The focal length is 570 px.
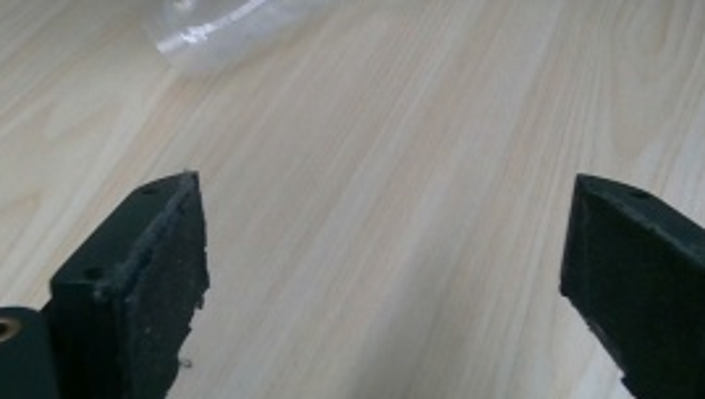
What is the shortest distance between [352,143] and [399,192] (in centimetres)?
2.5

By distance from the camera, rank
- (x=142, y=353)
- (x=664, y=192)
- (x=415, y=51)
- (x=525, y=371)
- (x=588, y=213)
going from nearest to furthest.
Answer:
(x=142, y=353)
(x=588, y=213)
(x=525, y=371)
(x=664, y=192)
(x=415, y=51)

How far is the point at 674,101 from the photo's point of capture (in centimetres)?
20.2

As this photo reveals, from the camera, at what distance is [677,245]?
78mm

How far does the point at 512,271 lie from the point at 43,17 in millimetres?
206

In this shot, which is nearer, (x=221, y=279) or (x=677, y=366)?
(x=677, y=366)

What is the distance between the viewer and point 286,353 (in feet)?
0.518

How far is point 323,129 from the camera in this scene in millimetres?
196

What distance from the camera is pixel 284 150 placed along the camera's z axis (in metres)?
0.191

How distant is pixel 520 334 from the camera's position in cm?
16.1

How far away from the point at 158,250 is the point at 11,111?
16.0 centimetres

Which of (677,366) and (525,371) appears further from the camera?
(525,371)

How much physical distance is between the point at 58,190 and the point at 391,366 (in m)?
0.121

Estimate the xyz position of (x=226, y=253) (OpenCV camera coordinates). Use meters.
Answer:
(-0.038, 0.016, 0.173)

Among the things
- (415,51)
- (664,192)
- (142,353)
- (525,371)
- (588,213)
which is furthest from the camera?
(415,51)

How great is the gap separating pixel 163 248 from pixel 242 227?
9.7cm

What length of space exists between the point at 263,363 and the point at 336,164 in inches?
2.68

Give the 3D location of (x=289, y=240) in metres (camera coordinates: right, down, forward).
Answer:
(-0.019, 0.012, 0.175)

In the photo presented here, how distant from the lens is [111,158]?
0.189m

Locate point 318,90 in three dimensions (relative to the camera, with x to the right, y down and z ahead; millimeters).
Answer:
(-12, -40, 204)

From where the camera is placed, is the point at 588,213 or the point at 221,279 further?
the point at 221,279

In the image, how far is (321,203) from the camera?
0.181 metres

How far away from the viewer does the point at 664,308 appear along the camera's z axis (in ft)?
0.263
